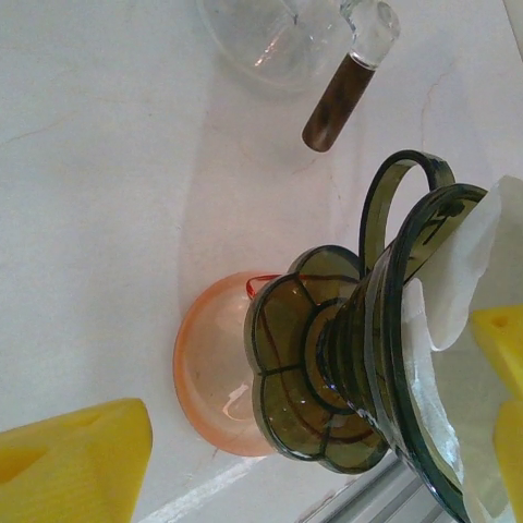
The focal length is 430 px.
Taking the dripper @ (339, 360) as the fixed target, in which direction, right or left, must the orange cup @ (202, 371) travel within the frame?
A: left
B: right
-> B
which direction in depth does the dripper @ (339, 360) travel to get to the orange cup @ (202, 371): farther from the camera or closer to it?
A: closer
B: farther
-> B
